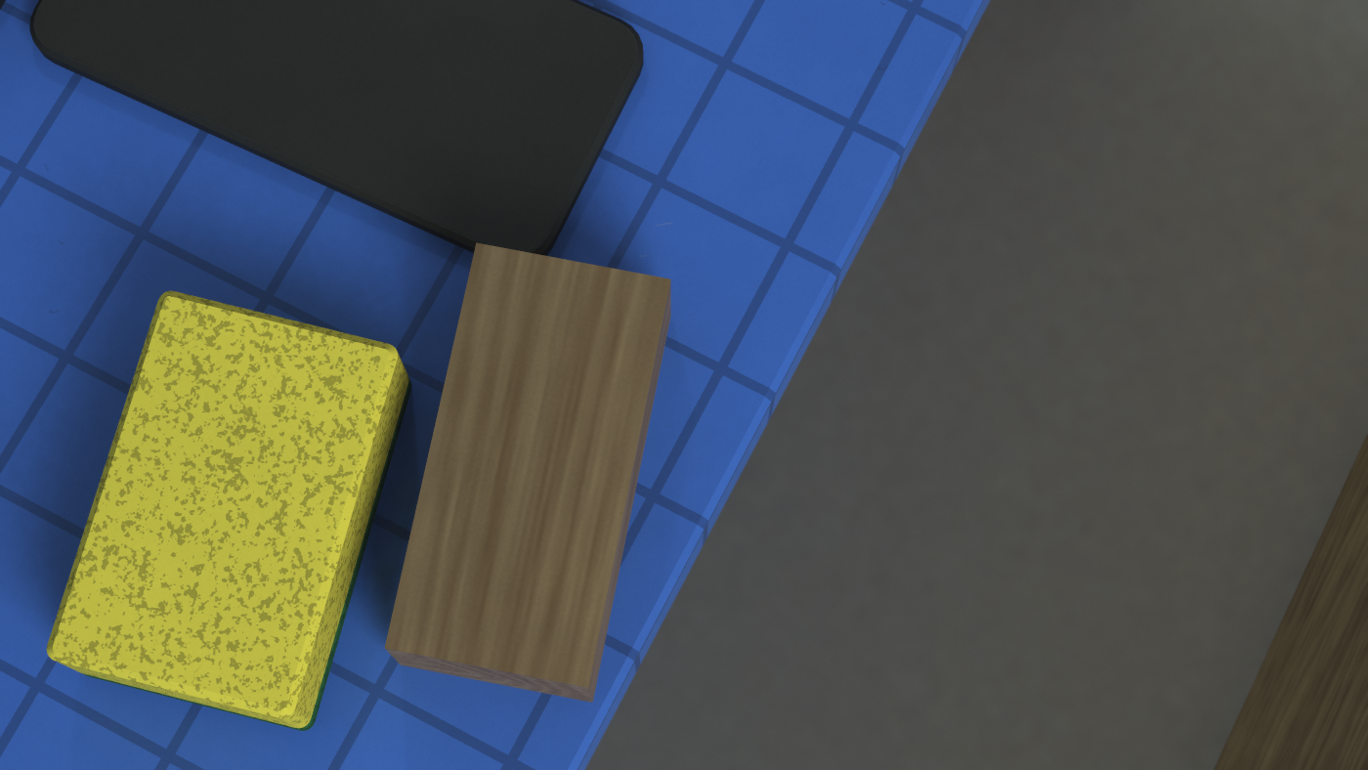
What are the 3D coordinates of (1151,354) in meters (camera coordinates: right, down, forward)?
(0.323, -0.021, 1.544)

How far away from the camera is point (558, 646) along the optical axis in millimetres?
547

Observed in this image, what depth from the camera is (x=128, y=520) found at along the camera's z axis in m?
0.553

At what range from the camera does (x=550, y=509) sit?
21.87 inches

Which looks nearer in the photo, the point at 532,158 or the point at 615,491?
the point at 615,491

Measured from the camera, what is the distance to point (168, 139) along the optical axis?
2.016 feet

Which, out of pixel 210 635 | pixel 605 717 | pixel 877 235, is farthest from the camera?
pixel 877 235

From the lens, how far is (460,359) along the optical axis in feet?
1.853

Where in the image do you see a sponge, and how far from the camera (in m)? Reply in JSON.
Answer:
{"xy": [234, 511], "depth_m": 0.554}

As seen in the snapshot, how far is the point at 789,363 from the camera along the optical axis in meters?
0.601

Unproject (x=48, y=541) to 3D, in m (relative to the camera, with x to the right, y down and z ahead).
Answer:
(-0.167, 0.041, 0.587)

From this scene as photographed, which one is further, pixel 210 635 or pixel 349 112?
pixel 349 112

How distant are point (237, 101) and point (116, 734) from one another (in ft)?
0.565

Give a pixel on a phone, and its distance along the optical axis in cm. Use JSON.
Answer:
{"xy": [380, 95], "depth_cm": 60.9}

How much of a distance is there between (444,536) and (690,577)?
957mm

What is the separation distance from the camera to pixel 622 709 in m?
1.482

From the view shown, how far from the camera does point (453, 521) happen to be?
0.555m

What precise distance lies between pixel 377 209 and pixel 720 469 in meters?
0.117

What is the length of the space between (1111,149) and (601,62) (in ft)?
3.362
